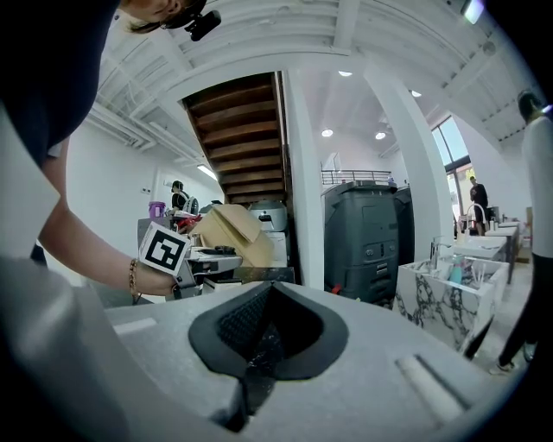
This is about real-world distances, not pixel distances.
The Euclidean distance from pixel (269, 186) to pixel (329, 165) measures 149.3 inches.
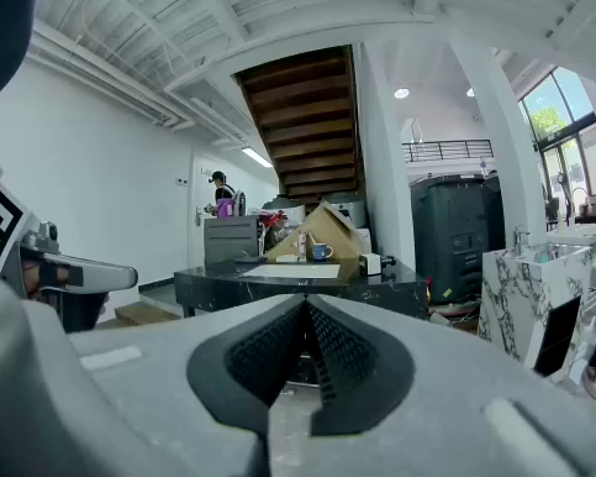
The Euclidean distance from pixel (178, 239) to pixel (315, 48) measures 116.9 inches.
